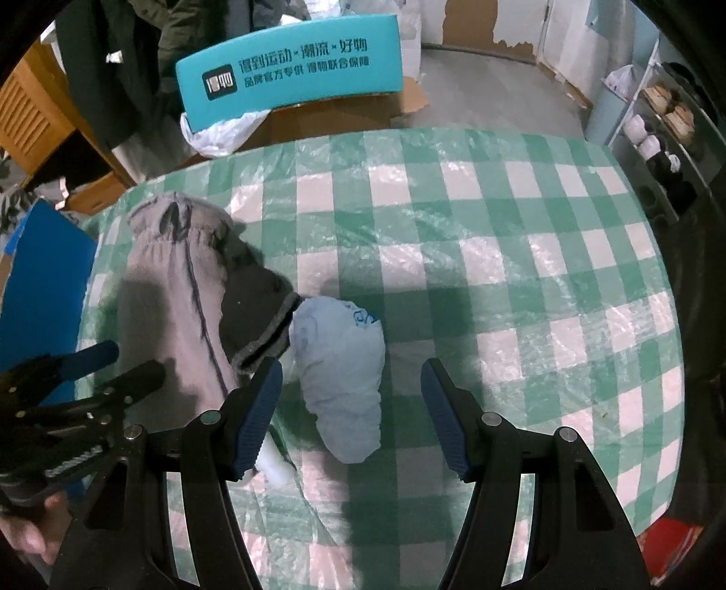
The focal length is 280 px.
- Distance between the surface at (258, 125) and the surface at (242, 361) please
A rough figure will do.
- 373mm
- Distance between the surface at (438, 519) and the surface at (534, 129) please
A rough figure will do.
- 1119mm
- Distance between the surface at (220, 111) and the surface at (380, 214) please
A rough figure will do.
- 345mm
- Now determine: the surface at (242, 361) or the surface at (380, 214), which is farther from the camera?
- The farther one is the surface at (380, 214).
